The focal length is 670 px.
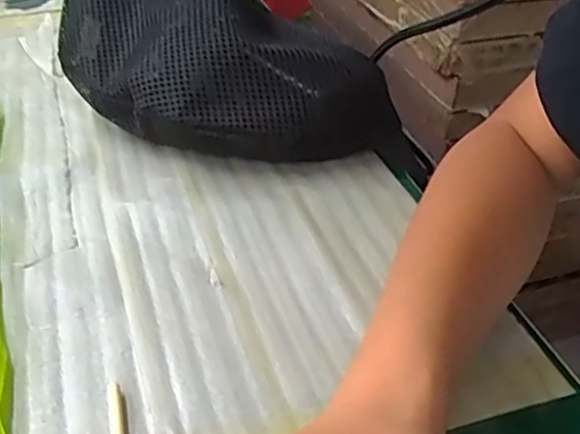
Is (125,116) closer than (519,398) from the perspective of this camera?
No

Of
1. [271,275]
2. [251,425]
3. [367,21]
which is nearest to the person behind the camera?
[251,425]

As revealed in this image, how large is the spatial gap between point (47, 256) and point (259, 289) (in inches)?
4.52

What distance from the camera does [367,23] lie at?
3.855 ft

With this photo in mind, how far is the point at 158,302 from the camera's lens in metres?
0.325

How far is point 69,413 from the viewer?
0.893ft

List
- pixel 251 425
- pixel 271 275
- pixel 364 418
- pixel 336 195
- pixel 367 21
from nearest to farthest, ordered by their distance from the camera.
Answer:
pixel 364 418 → pixel 251 425 → pixel 271 275 → pixel 336 195 → pixel 367 21

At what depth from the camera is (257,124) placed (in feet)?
1.296

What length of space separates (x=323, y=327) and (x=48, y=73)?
35.3cm

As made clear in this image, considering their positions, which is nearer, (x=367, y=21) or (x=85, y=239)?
(x=85, y=239)

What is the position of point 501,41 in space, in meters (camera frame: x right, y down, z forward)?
(0.285, -0.236, 0.907)

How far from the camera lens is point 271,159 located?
41.8 centimetres

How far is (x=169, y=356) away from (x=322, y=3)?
115.5cm

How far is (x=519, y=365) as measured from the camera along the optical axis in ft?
0.953

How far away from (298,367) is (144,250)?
11.6 cm

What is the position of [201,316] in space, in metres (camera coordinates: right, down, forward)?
(-0.042, 0.047, 0.318)

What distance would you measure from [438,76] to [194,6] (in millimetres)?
598

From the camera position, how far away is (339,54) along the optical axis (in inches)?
16.27

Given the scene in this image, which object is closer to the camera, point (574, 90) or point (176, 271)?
point (574, 90)

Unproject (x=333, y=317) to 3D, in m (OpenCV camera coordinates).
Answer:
(0.021, 0.048, 0.315)

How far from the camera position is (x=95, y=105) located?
1.444 feet

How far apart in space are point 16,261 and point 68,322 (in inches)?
2.16

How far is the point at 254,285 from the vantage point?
1.097ft
